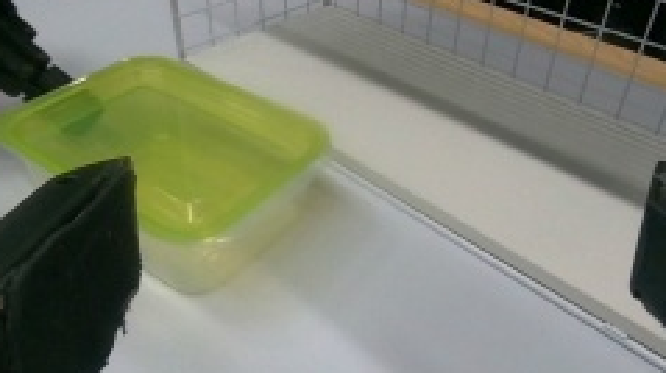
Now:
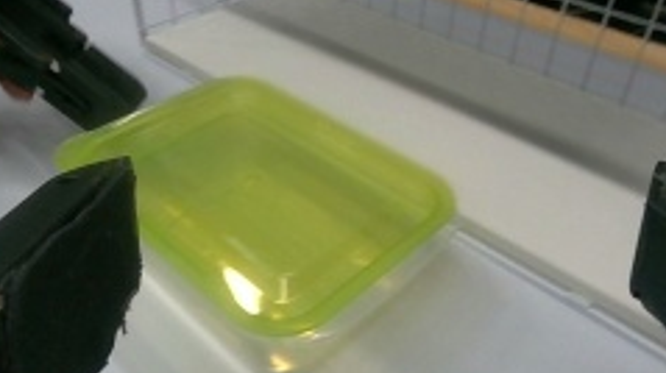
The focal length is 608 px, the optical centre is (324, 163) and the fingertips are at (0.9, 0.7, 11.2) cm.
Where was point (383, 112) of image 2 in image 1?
[418, 138]
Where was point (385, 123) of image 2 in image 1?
[421, 149]
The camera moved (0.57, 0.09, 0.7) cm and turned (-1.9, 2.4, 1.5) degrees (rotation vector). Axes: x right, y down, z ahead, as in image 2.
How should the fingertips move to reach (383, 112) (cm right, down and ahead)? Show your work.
Same point in image 1: (418, 138)
Lens distortion: small
Corrected for the turn = (418, 138) rotated by (1.9, -2.4, -1.5) degrees = (391, 116)
Disparity in x = 391 - 383 = 8 px, too small to triangulate
Depth: about 36.3 cm
Right of the camera = (x - centre x) * depth / focal length = (383 - 324) * 36.3 / 608 = 3.5 cm
Down from the camera = (y - centre y) * depth / focal length = (112 - 163) * 36.3 / 608 = -3.0 cm
Offset = (right, down, depth) - fingertips = (3.5, -3.0, 36.3) - (0.9, 0.7, 11.2) = (2.6, -3.7, 25.1) cm
Would closing now pinch that exact spot? no
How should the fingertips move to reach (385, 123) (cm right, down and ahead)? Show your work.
Same point in image 1: (421, 149)
Lens distortion: small
Corrected for the turn = (421, 149) rotated by (1.9, -2.4, -1.5) degrees = (394, 127)
Disparity in x = 394 - 385 = 9 px, too small to triangulate
Depth: about 35.5 cm
Right of the camera = (x - centre x) * depth / focal length = (385 - 324) * 35.5 / 608 = 3.6 cm
Down from the camera = (y - centre y) * depth / focal length = (123 - 163) * 35.5 / 608 = -2.3 cm
Offset = (right, down, depth) - fingertips = (3.6, -2.3, 35.5) - (0.9, 0.7, 11.2) = (2.7, -3.0, 24.3) cm
Would closing now pinch that exact spot? no
